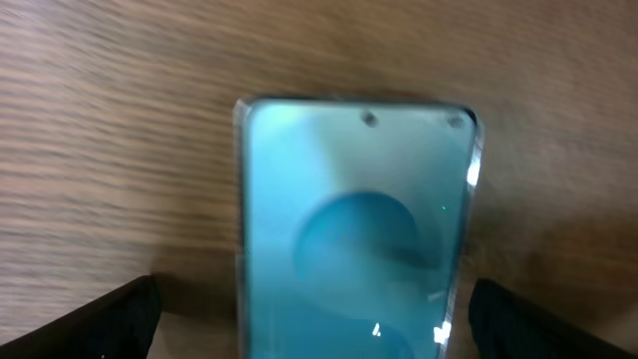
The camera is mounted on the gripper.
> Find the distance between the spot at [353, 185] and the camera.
Along the camera's viewing axis, the spot at [353, 185] is 9.2 centimetres out.
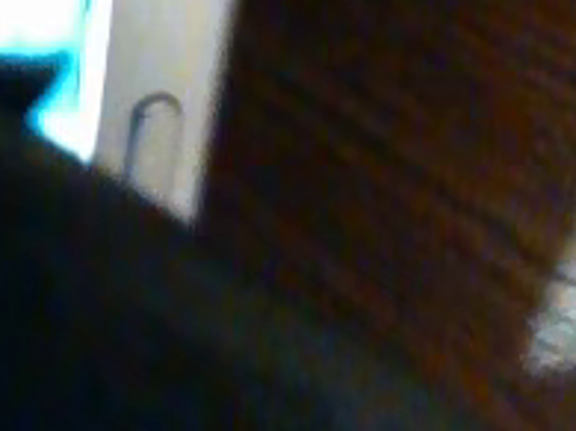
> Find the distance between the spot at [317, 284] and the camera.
Along the camera's viewing axis, the spot at [317, 284] is 7.9 centimetres out.
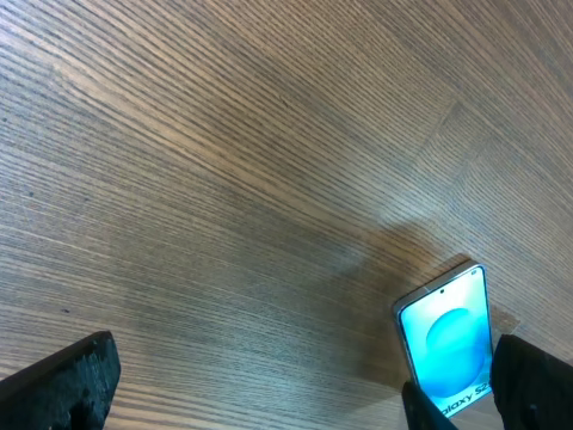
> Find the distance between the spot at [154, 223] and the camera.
Along the camera's viewing axis, the spot at [154, 223] is 18.1 centimetres out.
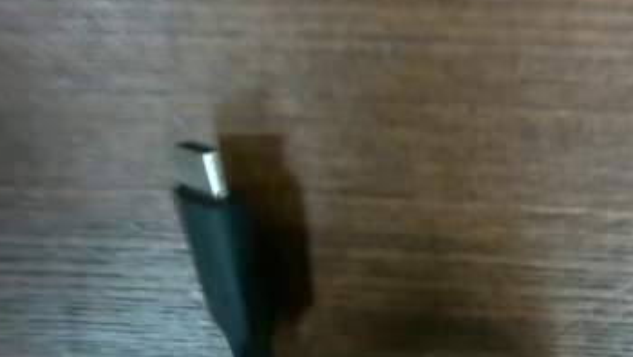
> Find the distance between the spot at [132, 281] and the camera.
Along the camera's viewing axis, the spot at [132, 281] is 10.1 centimetres out.
